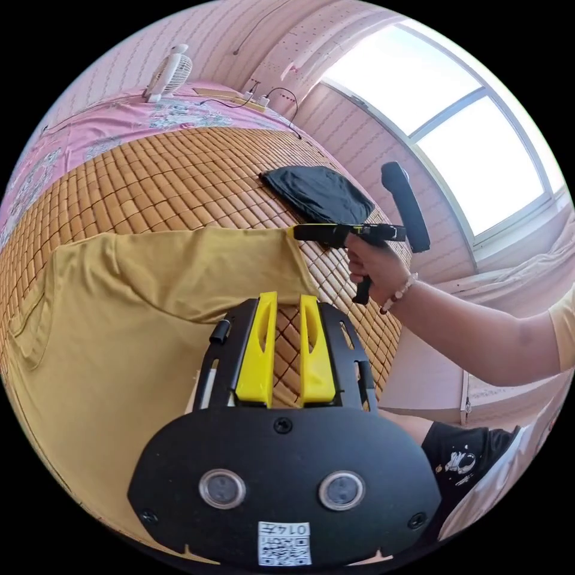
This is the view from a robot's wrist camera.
- the spot at (235, 166) depth (cm): 31
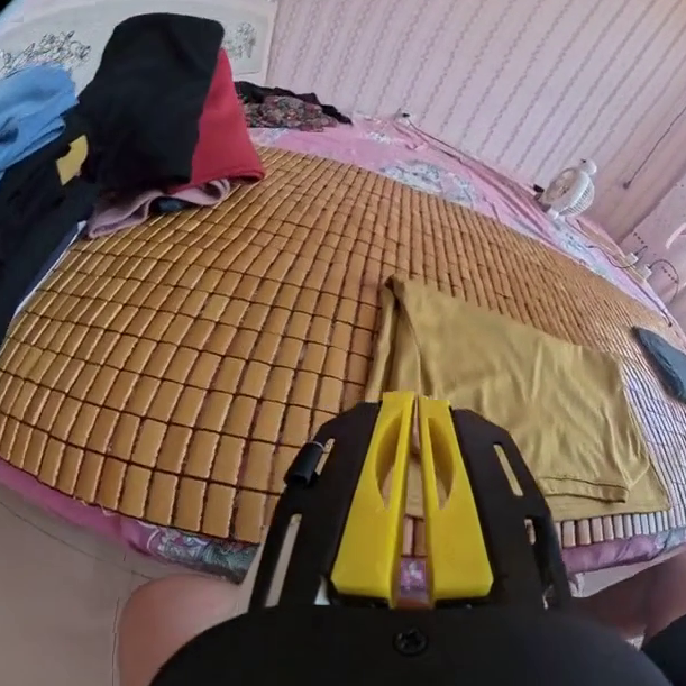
- the spot at (213, 495) depth (cm): 23
